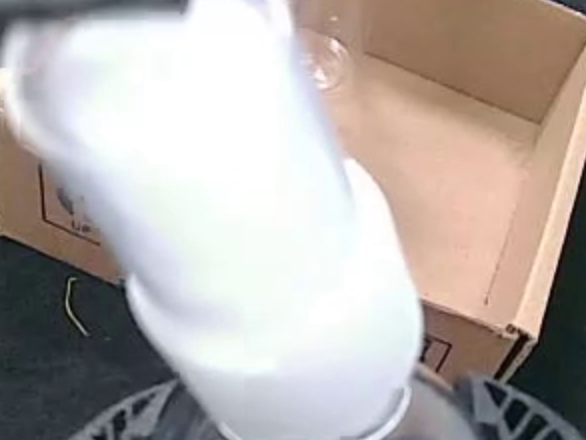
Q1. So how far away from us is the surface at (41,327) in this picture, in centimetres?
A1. 25.5cm.

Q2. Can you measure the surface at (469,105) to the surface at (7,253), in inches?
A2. 6.9in.

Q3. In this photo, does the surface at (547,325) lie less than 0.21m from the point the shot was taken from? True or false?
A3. False.

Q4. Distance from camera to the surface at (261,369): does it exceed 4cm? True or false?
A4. True.

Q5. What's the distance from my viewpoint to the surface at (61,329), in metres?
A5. 0.256m.

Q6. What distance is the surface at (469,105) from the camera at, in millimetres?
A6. 344mm.

